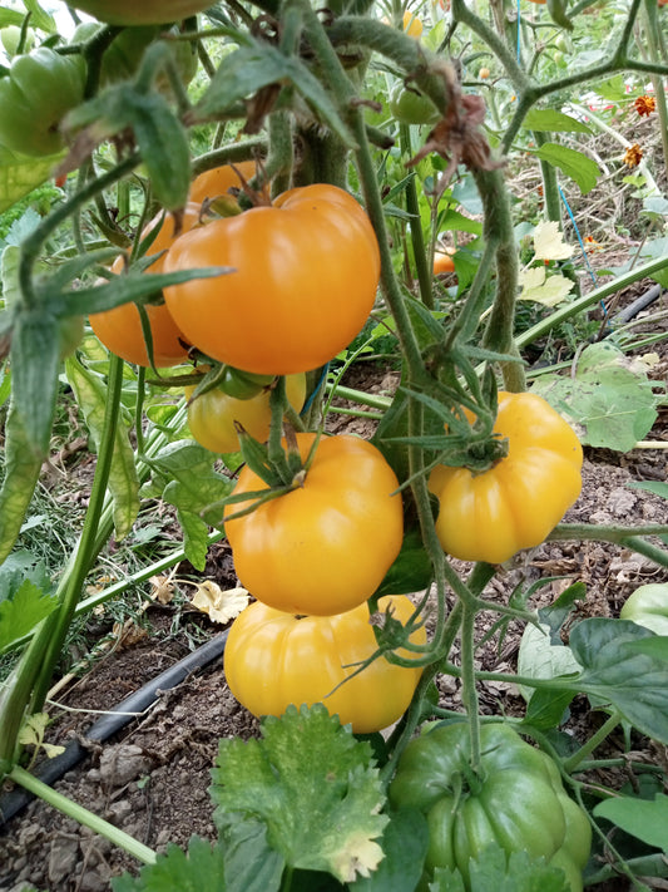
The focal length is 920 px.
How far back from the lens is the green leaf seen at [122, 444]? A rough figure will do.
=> In camera coordinates, the green leaf seen at [122, 444] has a depth of 542 millimetres.
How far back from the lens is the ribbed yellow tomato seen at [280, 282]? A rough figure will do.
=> In camera coordinates, the ribbed yellow tomato seen at [280, 282] has a depth of 310 millimetres.
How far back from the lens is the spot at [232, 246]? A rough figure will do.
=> In camera coordinates, the spot at [232, 246] has a depth of 315 millimetres.
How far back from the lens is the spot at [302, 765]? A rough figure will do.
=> In camera coordinates, the spot at [302, 765] has a depth of 415 millimetres.
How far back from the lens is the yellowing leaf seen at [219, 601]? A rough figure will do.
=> In camera coordinates, the yellowing leaf seen at [219, 601] has a depth of 731 millimetres.
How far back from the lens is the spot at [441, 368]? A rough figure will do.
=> In camera coordinates, the spot at [441, 368] has a depth of 367 millimetres.
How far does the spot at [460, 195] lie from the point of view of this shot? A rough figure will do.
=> Measured from the camera, the spot at [460, 195] is 794 millimetres away.
